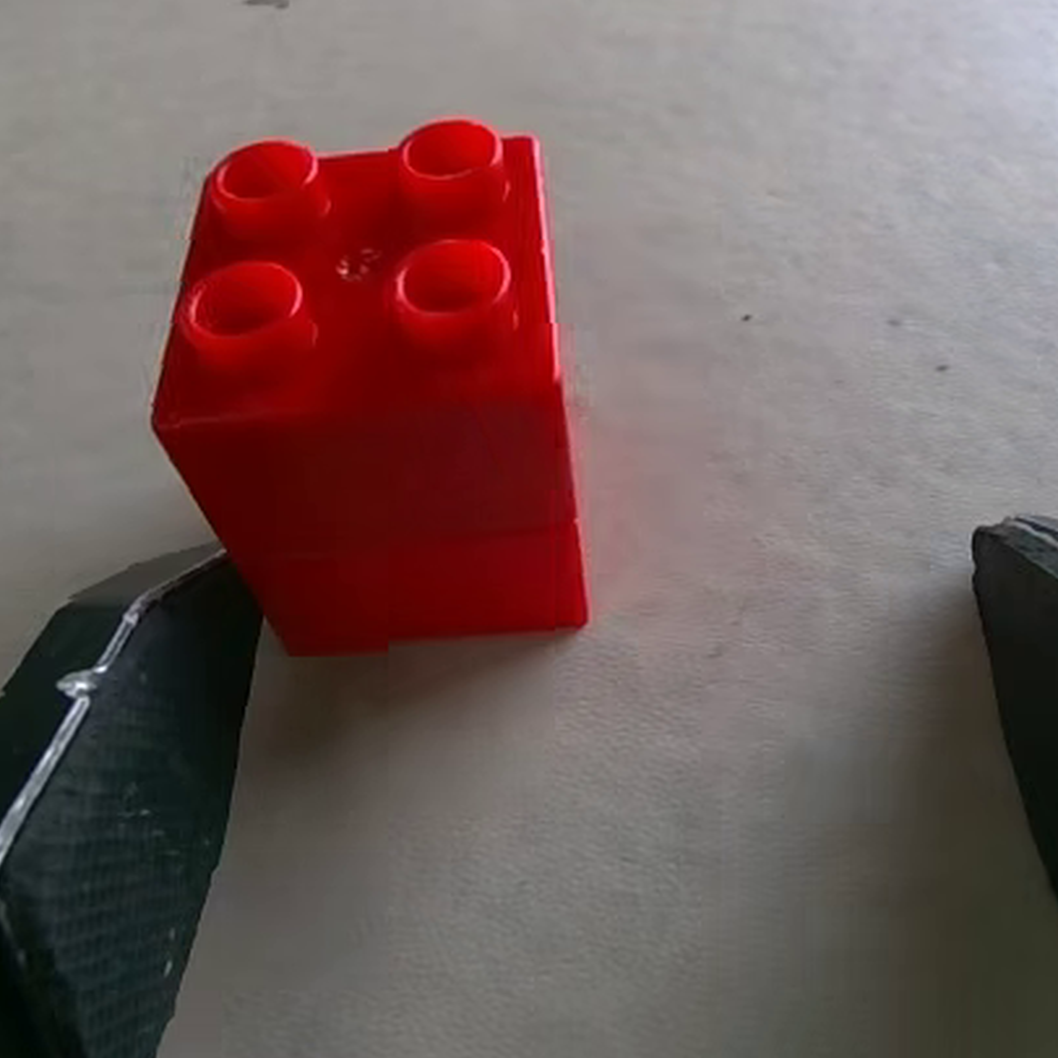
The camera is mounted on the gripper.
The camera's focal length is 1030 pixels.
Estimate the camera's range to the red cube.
Approx. 78mm
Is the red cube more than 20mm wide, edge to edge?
Yes
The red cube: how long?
Approx. 46mm
